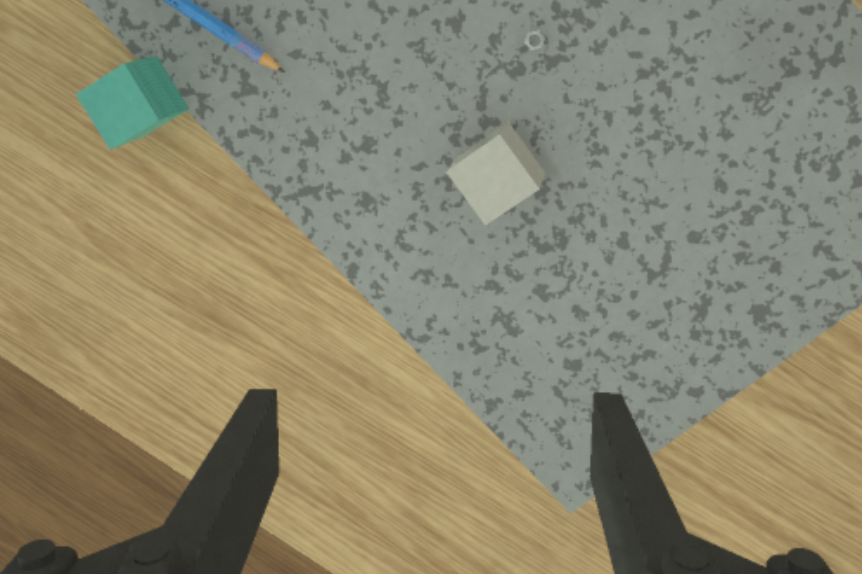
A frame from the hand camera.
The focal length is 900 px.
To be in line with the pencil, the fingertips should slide 14.0 centimeters left.
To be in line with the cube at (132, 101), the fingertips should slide 17.6 centimeters left.
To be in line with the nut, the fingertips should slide 3.9 centimeters right.
